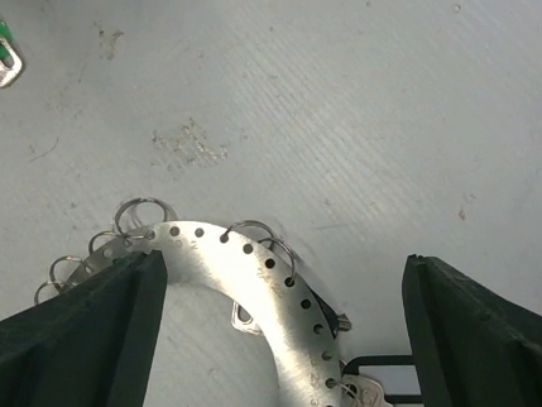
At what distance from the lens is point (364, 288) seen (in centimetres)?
23.8

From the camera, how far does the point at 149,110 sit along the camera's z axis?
263mm

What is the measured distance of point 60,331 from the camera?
90 mm

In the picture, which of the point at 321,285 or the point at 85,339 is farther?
the point at 321,285

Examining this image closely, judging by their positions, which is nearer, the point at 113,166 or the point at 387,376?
the point at 387,376

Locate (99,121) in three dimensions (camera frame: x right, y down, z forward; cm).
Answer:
(-8.3, -3.9, 26.8)

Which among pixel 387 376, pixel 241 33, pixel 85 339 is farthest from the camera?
pixel 241 33

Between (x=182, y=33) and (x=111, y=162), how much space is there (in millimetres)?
70

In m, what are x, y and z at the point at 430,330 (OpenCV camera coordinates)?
(0.036, 0.029, 0.124)

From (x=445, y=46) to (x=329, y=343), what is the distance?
140mm

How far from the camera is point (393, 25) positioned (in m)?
0.245

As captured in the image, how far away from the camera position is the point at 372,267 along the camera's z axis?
0.238 metres

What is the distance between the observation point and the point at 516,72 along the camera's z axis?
23.4 cm

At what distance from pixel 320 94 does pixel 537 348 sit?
0.603 ft

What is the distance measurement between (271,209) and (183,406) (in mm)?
97

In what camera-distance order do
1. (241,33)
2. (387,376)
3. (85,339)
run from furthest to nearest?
(241,33)
(387,376)
(85,339)

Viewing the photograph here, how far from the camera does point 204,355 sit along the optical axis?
24.8 centimetres

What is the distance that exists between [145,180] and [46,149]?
0.178ft

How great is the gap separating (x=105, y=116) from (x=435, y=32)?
0.159m

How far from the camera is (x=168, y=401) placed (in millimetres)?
249

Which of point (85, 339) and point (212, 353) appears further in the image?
point (212, 353)

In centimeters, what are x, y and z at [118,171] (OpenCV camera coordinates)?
(-7.2, -1.5, 26.4)

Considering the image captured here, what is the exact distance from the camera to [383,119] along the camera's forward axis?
243 millimetres
